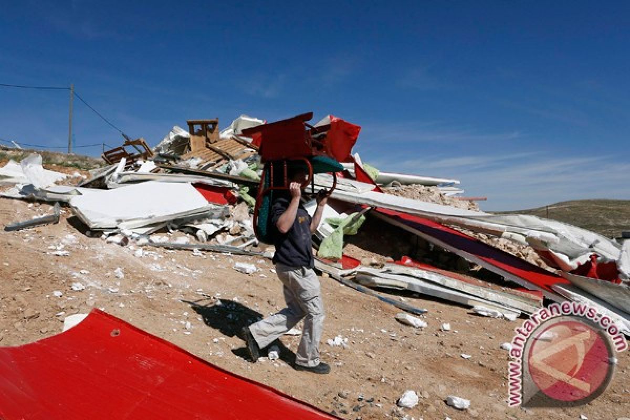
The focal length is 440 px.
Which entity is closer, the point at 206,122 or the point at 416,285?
the point at 416,285

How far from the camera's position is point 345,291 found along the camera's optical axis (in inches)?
214

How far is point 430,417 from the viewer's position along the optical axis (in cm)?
284

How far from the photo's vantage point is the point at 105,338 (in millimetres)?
2912

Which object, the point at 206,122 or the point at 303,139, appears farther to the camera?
the point at 206,122

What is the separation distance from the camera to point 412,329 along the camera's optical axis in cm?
456

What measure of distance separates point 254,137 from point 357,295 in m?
3.62

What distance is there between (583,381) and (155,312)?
357 cm

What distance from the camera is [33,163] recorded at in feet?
24.7

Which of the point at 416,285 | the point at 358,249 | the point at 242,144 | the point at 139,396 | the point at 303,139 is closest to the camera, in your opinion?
the point at 139,396

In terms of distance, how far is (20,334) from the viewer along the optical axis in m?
3.12

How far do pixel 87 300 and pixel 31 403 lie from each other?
1559 mm

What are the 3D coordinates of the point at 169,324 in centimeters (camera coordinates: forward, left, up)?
(355, 116, -92)

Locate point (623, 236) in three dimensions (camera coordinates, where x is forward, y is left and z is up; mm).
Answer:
(6887, -4783, -410)

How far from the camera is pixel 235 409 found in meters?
2.34

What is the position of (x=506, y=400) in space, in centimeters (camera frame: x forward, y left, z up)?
(320, -138, -137)

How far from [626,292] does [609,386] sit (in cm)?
207

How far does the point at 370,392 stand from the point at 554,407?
1.32m

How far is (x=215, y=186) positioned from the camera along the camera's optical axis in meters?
7.66

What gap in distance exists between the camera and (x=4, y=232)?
5305 millimetres

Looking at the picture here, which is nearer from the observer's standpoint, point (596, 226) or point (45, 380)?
point (45, 380)

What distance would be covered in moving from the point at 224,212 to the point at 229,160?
2.81 metres

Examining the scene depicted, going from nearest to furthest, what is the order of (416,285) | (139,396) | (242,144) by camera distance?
(139,396) < (416,285) < (242,144)
